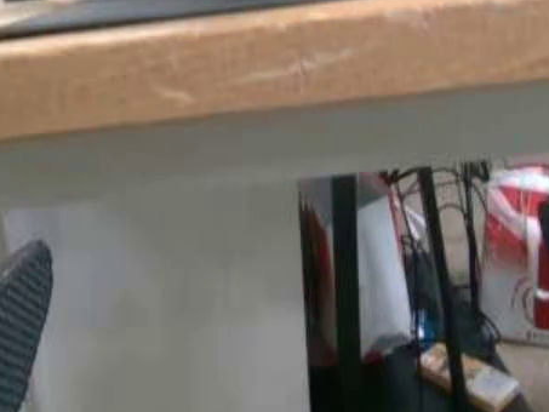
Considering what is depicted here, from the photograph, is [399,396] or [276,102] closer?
[276,102]

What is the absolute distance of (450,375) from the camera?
1.119m

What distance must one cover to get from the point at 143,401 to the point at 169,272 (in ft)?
0.580

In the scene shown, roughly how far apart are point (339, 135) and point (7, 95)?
10.4 cm

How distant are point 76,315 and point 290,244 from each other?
34.0cm

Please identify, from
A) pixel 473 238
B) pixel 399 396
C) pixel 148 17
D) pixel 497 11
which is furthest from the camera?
pixel 473 238

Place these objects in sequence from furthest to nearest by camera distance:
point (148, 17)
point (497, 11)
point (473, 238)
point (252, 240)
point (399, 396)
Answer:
point (473, 238) → point (399, 396) → point (252, 240) → point (148, 17) → point (497, 11)

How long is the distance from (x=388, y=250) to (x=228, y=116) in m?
1.014

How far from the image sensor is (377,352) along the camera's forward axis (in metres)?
1.214

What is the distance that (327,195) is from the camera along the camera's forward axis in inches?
46.51

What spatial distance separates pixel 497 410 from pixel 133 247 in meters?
0.695

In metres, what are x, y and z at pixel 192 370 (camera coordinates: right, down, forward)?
(-0.130, 0.196, 0.940)

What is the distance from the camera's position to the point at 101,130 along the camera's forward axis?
0.610ft

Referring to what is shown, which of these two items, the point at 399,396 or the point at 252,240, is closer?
the point at 252,240

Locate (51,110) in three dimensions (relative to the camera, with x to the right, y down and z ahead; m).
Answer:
(-0.069, -0.022, 0.179)

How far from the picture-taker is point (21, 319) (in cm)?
10.1

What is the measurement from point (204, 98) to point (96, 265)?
75.8 cm

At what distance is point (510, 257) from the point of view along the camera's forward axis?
1.387 m

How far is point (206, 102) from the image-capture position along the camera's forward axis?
180 mm

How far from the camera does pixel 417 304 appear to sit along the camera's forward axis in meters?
1.385

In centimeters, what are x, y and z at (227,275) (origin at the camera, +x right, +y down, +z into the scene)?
(-7.1, 8.0, 90.2)

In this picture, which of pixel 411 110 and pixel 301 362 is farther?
pixel 301 362

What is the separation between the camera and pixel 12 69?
17.6 cm
